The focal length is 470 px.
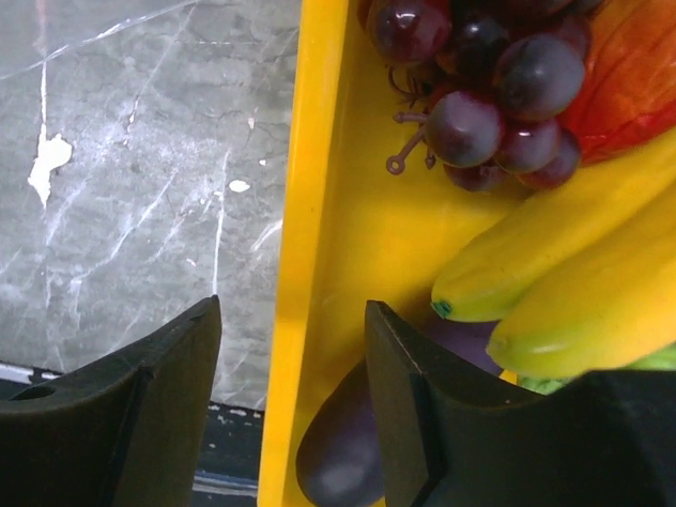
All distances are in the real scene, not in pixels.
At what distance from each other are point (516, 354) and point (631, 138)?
0.253 feet

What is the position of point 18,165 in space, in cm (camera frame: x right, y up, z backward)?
(-13.9, 3.9, -19.3)

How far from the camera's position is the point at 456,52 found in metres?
0.123

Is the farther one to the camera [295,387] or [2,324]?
[2,324]

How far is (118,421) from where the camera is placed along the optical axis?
6.7 centimetres

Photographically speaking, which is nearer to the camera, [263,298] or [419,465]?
[419,465]

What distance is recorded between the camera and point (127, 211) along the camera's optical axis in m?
0.206

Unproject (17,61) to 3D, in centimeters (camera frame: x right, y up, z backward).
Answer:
(-12.6, 7.6, -17.3)

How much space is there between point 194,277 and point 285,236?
96 millimetres

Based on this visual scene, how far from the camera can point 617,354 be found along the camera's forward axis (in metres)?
0.135

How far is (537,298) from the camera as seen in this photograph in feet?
0.481

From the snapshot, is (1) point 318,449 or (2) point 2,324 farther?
(2) point 2,324

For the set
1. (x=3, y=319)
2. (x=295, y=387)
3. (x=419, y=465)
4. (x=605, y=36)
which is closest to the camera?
(x=419, y=465)

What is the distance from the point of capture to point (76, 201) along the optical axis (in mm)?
203

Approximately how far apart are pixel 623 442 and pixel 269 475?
0.652ft

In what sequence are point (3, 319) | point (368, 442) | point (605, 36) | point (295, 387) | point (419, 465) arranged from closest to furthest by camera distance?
point (419, 465) < point (605, 36) < point (295, 387) < point (368, 442) < point (3, 319)

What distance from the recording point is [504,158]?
13.3 centimetres

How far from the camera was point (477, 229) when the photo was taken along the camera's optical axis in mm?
216

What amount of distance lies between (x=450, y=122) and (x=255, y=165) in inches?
3.97

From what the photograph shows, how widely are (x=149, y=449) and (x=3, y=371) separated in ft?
0.754

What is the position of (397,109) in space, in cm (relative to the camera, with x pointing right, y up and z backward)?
(2.3, 5.7, -18.4)

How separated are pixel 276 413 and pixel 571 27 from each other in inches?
6.41

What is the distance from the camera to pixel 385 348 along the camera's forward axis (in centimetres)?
10.3
